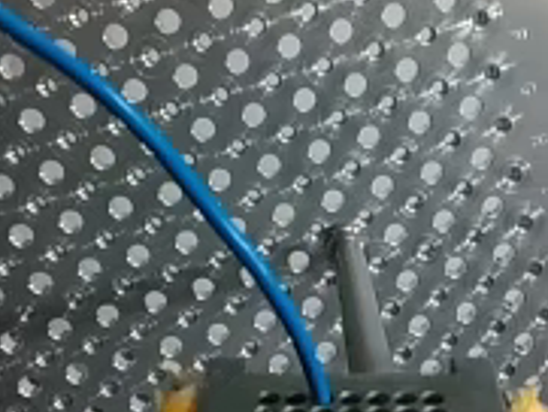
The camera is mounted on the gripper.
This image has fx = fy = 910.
Input: Looking from the camera, how much further away is pixel (267, 249) than the thin post at pixel (355, 301)? No need to be exact. Answer in a sentence.
Output: Seen from the camera, pixel (267, 249) lies further off than the thin post at pixel (355, 301) by about 0.09 meters.
Input: Depth estimate for pixel (65, 268), please. No need to be exact. Answer in a sentence.
Output: The estimated depth of pixel (65, 268) from the camera is 0.37 meters.
Input: What is the Euclidean distance between the thin post at pixel (355, 301) and pixel (168, 289)? No need to be exact. Answer in a sentence.
Output: The vector from the thin post at pixel (355, 301) to pixel (168, 289) has a length of 0.11 meters.
Input: In this picture, how far from the camera is pixel (4, 180)? No need to be exact. Answer in a sentence.
Output: The camera is separated from pixel (4, 180) by 0.36 meters.
Input: what's the real distance pixel (261, 216) to pixel (65, 268)
No need to be exact. Answer in a sentence.
Output: The distance from pixel (261, 216) to pixel (65, 268) is 0.08 meters.
Input: What's the z-distance of pixel (261, 216) from the camera? No need to be exact. Answer in a sentence.
Output: From where the picture was taken, pixel (261, 216) is about 0.36 meters away.
Input: What is the distance between the camera and pixel (168, 289)? No need to be exact. Answer in a sentence.
Output: Pixel (168, 289) is at a depth of 0.37 meters.
